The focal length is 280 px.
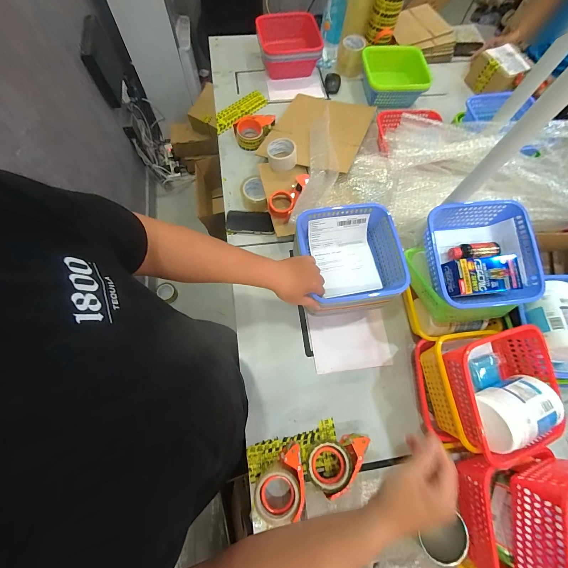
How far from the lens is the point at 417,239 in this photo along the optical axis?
798mm

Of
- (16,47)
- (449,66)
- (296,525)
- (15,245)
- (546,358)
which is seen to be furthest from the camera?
(449,66)

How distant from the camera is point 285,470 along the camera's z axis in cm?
63.1

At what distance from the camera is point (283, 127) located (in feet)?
3.164

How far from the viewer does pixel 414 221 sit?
2.446 feet

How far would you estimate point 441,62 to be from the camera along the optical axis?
1203 millimetres

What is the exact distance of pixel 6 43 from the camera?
711 millimetres

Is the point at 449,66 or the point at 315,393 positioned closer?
the point at 315,393

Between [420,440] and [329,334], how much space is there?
1.301 ft

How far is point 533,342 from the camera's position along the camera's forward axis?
58.8 centimetres

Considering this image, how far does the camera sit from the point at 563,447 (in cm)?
70.5

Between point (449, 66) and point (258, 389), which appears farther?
point (449, 66)

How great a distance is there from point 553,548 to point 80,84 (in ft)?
5.621

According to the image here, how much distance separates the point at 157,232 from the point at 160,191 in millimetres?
1614

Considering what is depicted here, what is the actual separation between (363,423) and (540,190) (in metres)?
0.786

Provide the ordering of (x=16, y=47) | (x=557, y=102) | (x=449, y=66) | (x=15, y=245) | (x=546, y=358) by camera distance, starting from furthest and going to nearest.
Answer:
(x=449, y=66)
(x=16, y=47)
(x=546, y=358)
(x=557, y=102)
(x=15, y=245)

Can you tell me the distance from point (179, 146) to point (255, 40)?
807 millimetres

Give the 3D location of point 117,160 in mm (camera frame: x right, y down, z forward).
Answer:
(-771, -572, 1303)

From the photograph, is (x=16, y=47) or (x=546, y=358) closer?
(x=546, y=358)

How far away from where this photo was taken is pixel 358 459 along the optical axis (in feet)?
2.006

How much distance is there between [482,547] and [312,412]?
1.230ft

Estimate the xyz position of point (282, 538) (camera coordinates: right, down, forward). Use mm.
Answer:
(-2, 319, 354)

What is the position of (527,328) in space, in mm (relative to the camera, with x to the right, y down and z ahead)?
(487, 89, 564)
